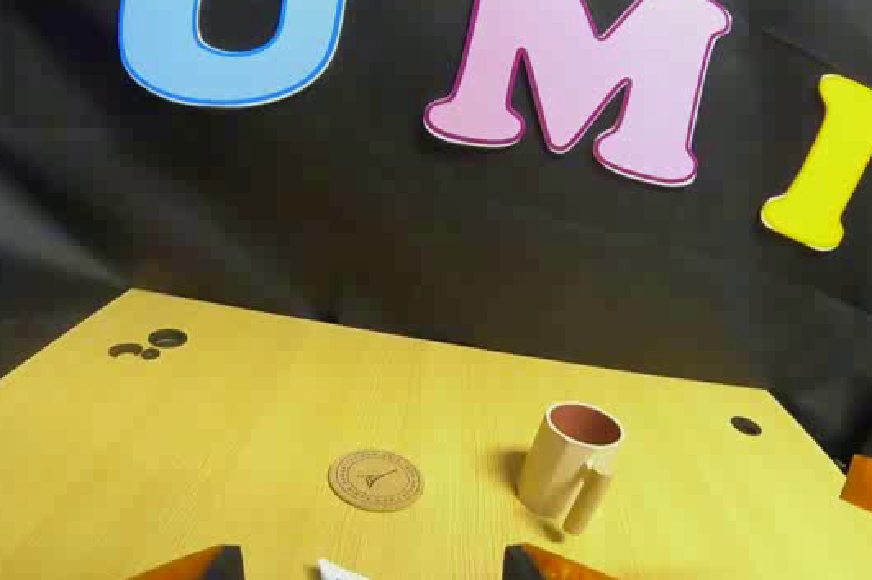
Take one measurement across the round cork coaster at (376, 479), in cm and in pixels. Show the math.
Actual size ≈ 9.1 cm
Edge pixels: (328, 480), (422, 480)
Size in the image = 422 - 328 = 94 px
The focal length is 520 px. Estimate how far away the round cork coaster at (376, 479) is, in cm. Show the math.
Depth = focal length × actual size / size in the image = 520 × 9.1 / 94 = 50.3 cm
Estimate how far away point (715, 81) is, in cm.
49.9
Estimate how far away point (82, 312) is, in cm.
73.9
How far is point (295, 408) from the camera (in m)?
0.572
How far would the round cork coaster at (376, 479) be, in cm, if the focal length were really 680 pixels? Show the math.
Depth = focal length × actual size / size in the image = 680 × 9.1 / 94 = 65.8 cm
